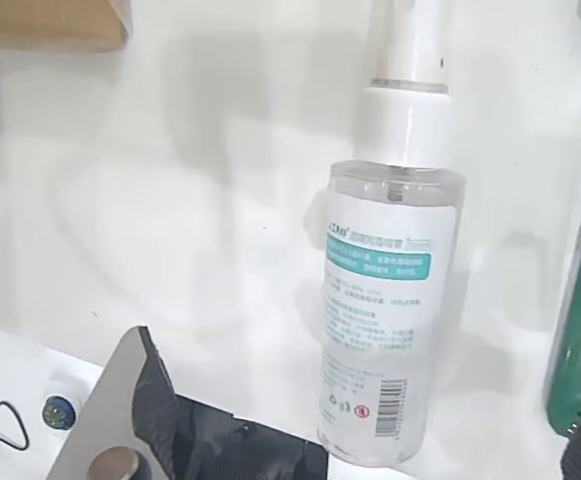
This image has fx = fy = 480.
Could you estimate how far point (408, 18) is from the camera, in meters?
0.121 meters
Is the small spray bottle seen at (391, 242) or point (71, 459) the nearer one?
point (71, 459)
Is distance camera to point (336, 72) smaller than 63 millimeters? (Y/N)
N
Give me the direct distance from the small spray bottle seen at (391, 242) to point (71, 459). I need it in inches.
3.4 inches
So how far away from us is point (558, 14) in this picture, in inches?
5.0 inches
